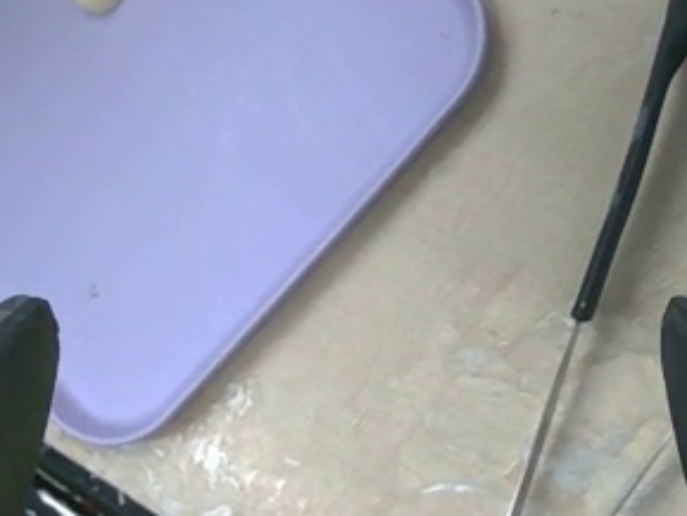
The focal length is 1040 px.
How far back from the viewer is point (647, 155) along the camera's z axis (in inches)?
13.41

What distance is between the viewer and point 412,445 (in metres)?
0.358

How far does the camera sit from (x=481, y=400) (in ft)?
1.153

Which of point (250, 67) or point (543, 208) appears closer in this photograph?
point (543, 208)

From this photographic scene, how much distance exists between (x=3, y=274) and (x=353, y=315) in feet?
0.474

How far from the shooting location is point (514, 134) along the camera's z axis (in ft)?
1.166

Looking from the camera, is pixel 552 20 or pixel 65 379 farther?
pixel 65 379

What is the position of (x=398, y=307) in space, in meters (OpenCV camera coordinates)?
(0.019, 0.017, 0.363)

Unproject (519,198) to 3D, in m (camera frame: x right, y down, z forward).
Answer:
(0.060, -0.021, 0.353)

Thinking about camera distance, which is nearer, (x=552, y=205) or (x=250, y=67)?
(x=552, y=205)

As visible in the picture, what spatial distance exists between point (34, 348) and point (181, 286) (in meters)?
0.247

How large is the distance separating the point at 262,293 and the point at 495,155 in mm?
97

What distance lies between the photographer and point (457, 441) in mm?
353

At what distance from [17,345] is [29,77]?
1.002ft

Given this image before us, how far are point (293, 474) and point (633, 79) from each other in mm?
181

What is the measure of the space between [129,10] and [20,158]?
0.241 feet

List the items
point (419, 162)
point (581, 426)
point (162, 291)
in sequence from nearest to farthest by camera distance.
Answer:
point (581, 426), point (419, 162), point (162, 291)

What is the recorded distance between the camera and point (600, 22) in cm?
34.9

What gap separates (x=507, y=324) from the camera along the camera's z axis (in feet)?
1.151

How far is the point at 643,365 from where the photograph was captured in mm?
336

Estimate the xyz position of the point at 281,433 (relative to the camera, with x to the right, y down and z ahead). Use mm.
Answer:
(-22, 62, 373)

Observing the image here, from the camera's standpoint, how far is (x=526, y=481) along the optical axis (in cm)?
34.3

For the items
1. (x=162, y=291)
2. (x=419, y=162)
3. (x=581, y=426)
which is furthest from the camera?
(x=162, y=291)
